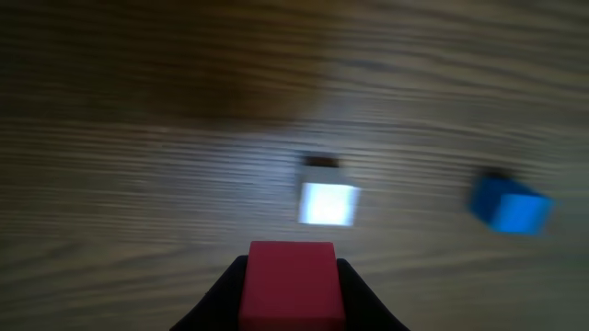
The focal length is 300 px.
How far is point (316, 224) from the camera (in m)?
0.203
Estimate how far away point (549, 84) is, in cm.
17.9
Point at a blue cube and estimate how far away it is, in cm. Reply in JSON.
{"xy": [510, 207], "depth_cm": 17.8}
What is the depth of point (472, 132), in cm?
18.7
